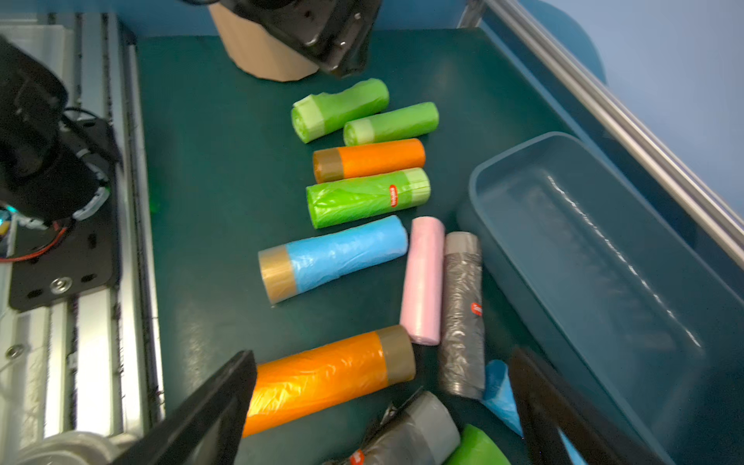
the blue roll at <500, 402> or the orange roll at <386, 157> farther away	orange roll
breadth of the grey roll at <463, 330> (inches)	1.6
gripper opening for the bright green roll at <352, 199> (inches)	1.8
the grey roll at <463, 330> distance to camera (inches)	10.2
distance between the grey roll at <463, 330> and the blue roll at <500, 402> (inches)	2.5
the bright green roll at <352, 199> estimated length (inches)	6.0
